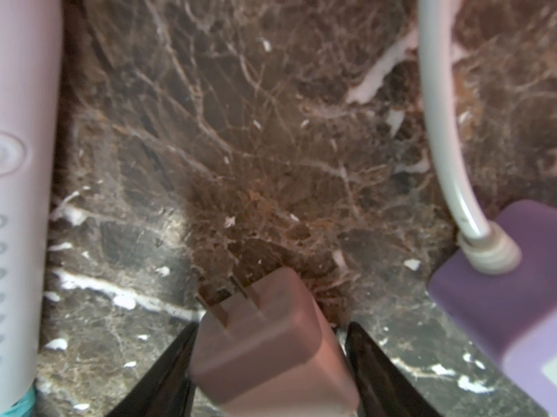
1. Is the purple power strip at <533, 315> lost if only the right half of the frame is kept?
No
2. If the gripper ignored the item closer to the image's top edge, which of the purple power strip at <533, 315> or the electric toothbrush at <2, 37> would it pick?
The purple power strip
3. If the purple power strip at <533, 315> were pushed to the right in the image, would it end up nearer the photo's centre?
No
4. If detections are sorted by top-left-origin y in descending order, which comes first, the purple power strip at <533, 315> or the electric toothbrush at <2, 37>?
The purple power strip
